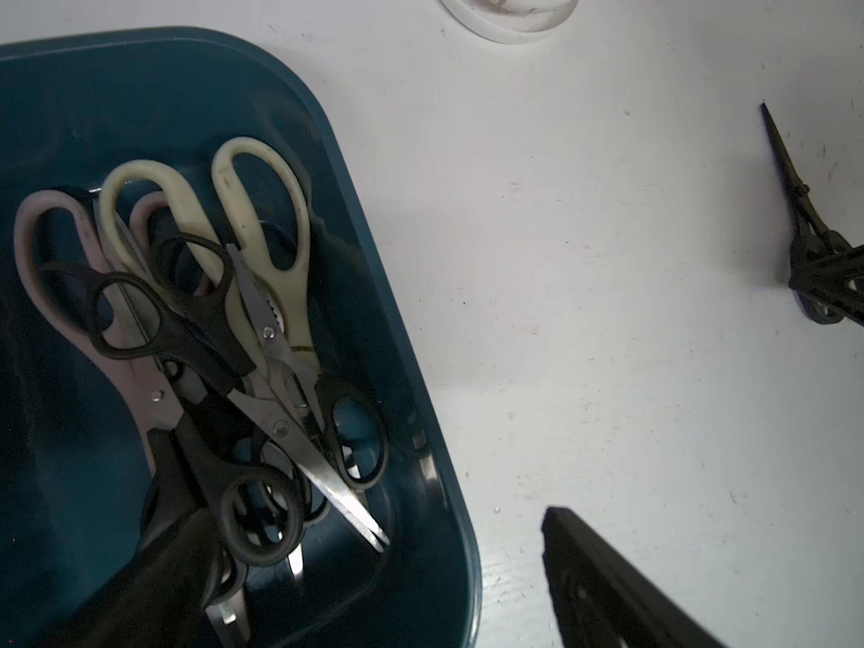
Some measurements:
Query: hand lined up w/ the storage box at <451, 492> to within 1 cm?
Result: Nope.
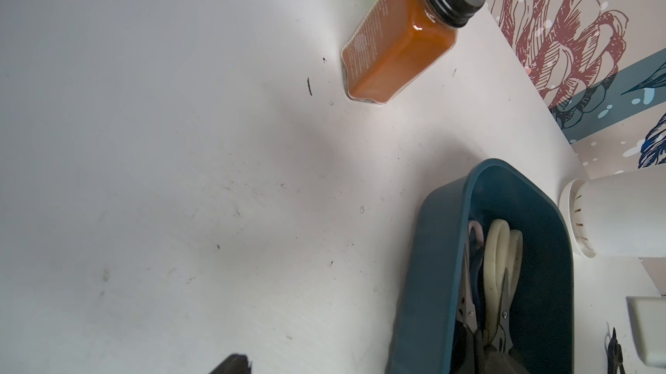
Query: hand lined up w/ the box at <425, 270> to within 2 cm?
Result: Nope.
